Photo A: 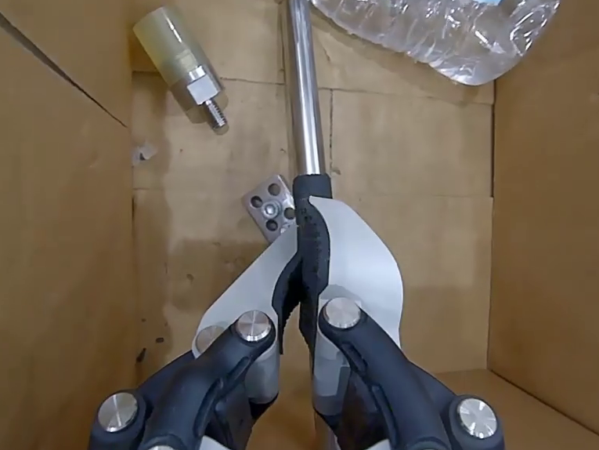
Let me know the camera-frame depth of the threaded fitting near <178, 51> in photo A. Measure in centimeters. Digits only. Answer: 18.1
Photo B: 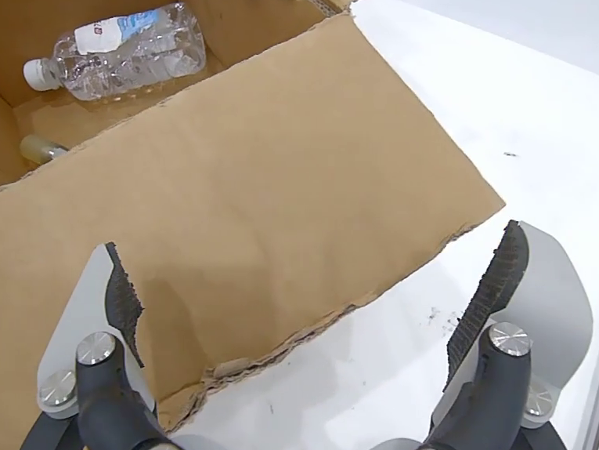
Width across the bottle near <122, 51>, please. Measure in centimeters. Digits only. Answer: 7.3
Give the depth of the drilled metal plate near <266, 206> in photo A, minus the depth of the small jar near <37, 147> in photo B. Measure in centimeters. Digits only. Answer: -16.3
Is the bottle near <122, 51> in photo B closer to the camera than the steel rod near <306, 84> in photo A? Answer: no
